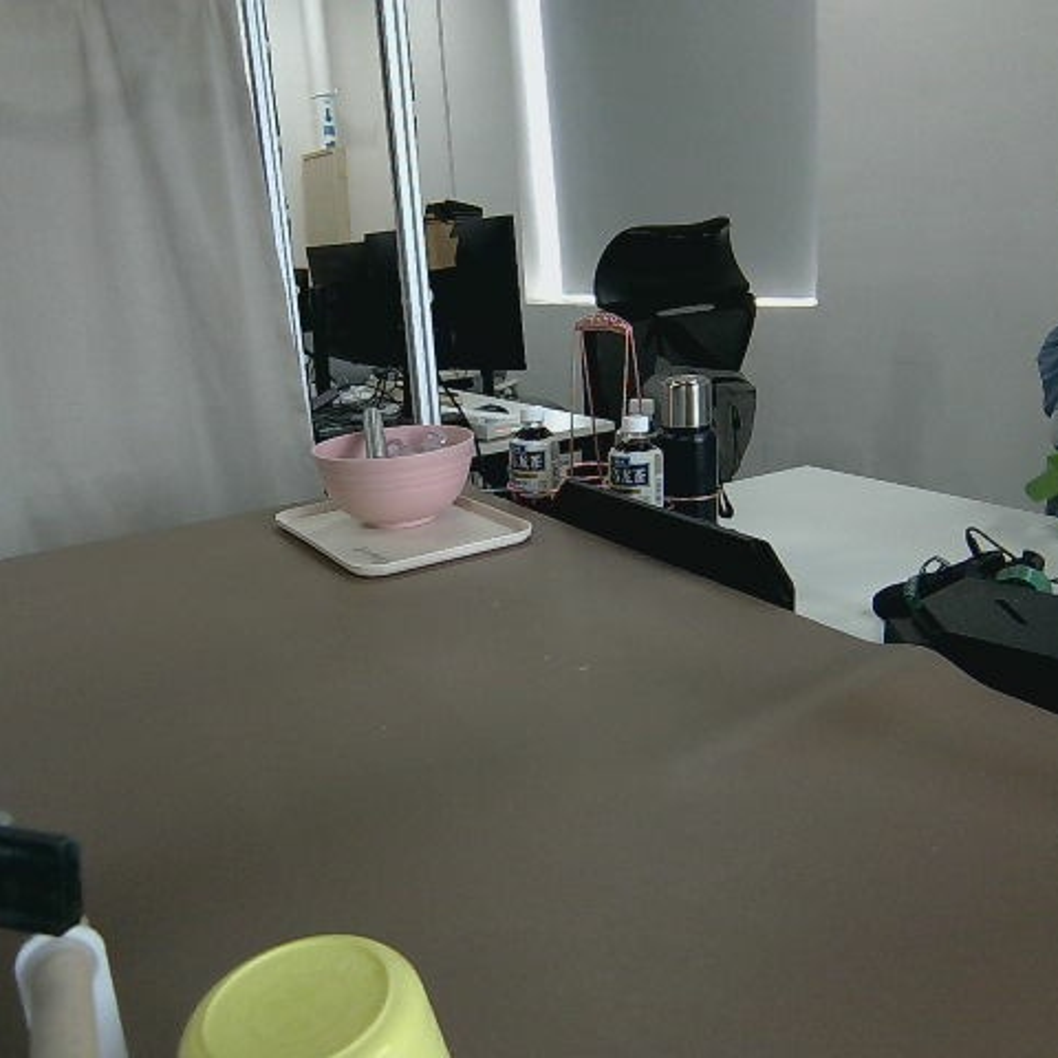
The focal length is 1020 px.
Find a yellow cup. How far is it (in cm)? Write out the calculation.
Position in the image: (320, 997)
Endpoints: (206, 996), (426, 996)
Span in pixels = 426 − 206 = 220 px
Actual span ≈ 4.9 cm
Depth = focal length × actual span ÷ span in pixels = 1020 × 4.9 ÷ 220 = 22.7 cm
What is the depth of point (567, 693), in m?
0.744
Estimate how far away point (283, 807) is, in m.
0.625
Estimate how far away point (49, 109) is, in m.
1.739
